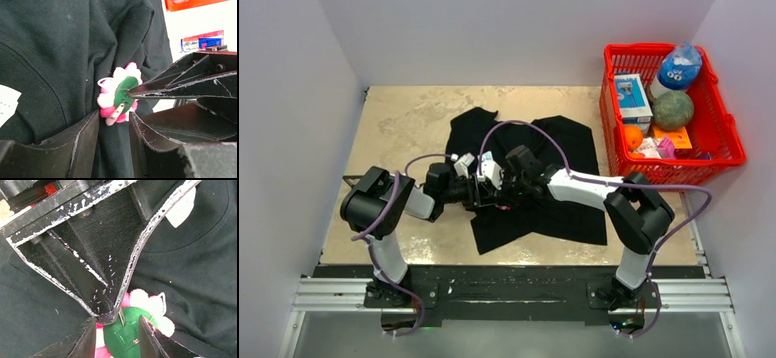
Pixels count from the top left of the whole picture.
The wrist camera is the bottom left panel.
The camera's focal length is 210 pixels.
How far do the fingertips need to slide left or right to match up with the stiffer green backing at [128, 336]? Tell me briefly.
Answer:
0.8cm to the right to line up with the stiffer green backing at [128, 336].
the depth at the stiffer green backing at [128, 336]? Tell me briefly.
Answer:
15.4cm or so.
